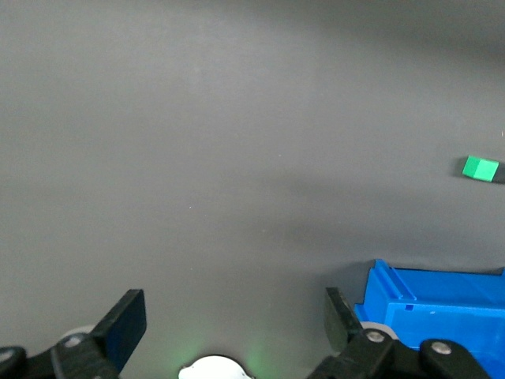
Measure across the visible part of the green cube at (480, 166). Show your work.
Actual size ≈ 3.8 cm
Opposite edges: (477, 180), (482, 159)
Apparent size = sqrt((482 - 477)^2 + (180 - 159)^2) = 22 px
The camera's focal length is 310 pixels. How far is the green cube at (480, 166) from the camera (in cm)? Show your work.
Distance from the camera = focal length * actual size / apparent size = 310 * 3.8 / 22 = 53.5 cm
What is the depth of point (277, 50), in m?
0.54
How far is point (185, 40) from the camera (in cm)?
54.2
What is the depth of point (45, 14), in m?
0.54
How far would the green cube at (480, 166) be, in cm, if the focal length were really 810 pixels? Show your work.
Distance from the camera = focal length * actual size / apparent size = 810 * 3.8 / 22 = 139.9 cm
